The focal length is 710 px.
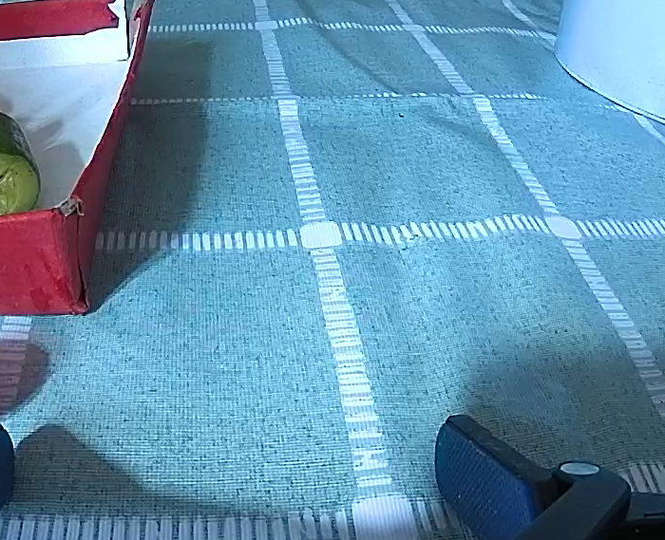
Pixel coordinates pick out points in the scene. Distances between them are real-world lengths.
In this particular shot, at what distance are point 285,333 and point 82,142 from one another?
5.02 inches

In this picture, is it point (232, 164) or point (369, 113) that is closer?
point (232, 164)

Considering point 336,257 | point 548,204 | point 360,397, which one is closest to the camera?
point 360,397

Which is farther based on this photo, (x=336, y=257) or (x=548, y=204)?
(x=548, y=204)

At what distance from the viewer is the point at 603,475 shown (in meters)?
0.093

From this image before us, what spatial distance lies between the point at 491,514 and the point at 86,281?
131 millimetres

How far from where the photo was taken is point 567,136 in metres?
0.301

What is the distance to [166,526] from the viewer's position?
0.140 m

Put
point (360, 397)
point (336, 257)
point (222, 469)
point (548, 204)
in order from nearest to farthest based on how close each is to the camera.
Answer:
point (222, 469), point (360, 397), point (336, 257), point (548, 204)

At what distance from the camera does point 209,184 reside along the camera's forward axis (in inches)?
9.74

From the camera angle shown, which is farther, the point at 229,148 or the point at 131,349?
the point at 229,148

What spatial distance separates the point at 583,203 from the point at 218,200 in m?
0.137

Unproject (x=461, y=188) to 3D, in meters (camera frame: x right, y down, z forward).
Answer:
(0.048, -0.030, 0.258)

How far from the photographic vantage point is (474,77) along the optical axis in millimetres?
348

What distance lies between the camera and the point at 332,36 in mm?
378

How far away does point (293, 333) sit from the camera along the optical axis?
0.190m

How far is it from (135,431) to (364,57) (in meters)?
0.255

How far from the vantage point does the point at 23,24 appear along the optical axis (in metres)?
0.304

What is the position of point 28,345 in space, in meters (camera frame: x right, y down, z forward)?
(-0.080, 0.021, 0.177)

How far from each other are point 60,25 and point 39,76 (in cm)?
2.8

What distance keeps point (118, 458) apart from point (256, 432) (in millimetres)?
33

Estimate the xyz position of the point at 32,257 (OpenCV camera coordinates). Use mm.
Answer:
(-76, -3, 170)

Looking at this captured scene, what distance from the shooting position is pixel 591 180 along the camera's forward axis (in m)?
0.273
